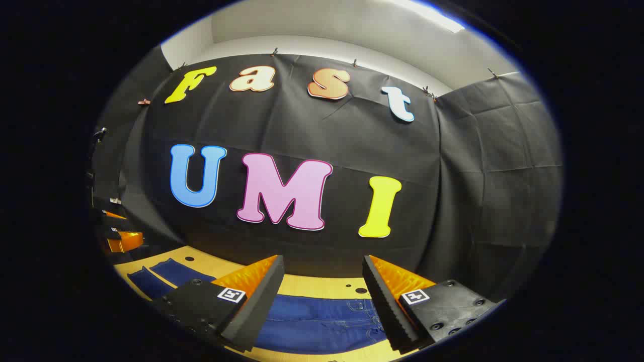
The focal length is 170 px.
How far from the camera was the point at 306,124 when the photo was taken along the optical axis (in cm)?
63.3

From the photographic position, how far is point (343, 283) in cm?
63.5

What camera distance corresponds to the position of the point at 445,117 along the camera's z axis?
2.263 ft

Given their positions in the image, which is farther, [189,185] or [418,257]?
[418,257]

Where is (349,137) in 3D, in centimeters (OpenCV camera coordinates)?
(11.4, -23.3, 66.1)

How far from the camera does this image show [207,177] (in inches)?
22.22

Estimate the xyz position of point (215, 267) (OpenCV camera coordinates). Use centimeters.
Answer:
(-46.9, 41.0, 49.7)

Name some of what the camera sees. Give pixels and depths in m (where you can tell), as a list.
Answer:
- jeans [322,319]
- black cloth wall [312,125]: 0.638 m
- cuffs [165,269]

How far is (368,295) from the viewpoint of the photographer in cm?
51.7

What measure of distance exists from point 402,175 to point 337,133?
0.379 metres

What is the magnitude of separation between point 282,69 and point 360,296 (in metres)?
1.301

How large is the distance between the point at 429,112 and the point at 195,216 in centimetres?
143.4

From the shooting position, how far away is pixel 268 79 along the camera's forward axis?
629 mm

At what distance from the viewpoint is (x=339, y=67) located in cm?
68.0

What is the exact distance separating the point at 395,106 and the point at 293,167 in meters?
0.640

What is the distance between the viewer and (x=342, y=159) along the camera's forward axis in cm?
65.7
